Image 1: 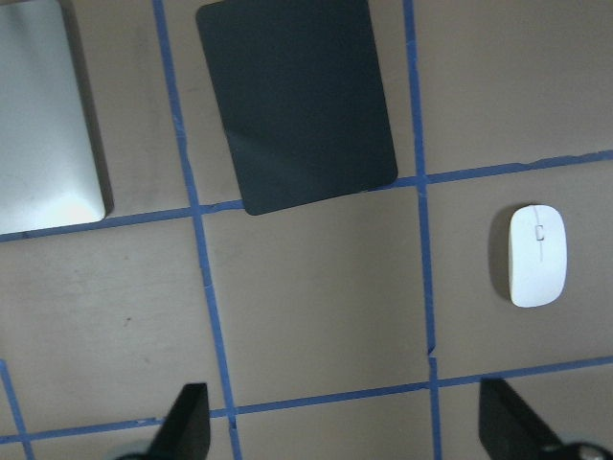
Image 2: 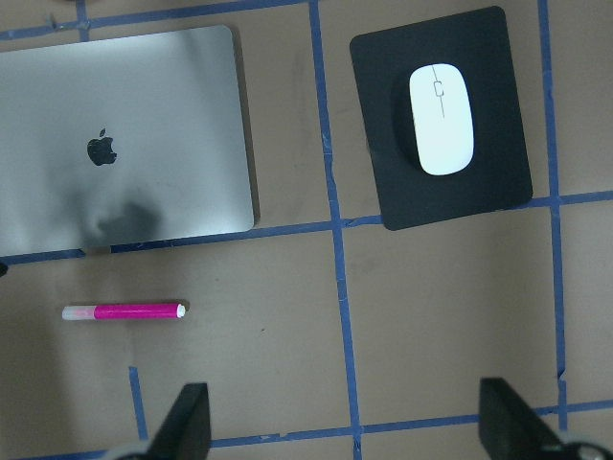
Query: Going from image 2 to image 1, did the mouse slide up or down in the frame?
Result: down
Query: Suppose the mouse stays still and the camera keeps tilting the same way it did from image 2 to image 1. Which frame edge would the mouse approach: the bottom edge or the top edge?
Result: the bottom edge
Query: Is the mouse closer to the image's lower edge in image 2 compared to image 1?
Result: no
